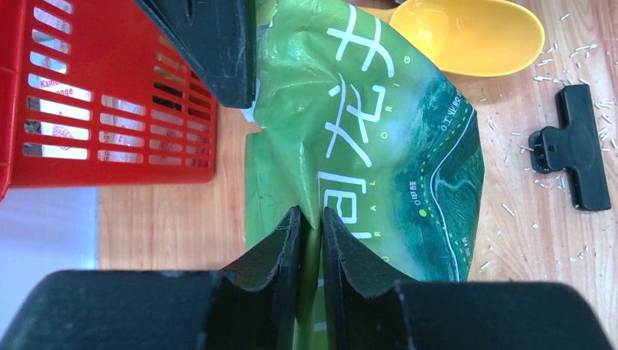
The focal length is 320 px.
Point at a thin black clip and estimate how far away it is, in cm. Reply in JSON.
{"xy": [565, 147], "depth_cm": 24.4}
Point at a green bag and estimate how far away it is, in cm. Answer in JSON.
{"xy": [366, 147], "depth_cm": 16.2}
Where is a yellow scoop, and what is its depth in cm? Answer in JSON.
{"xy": [479, 36], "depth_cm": 25.4}
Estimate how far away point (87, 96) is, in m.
0.241
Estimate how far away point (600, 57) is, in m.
0.253
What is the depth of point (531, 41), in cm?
22.9
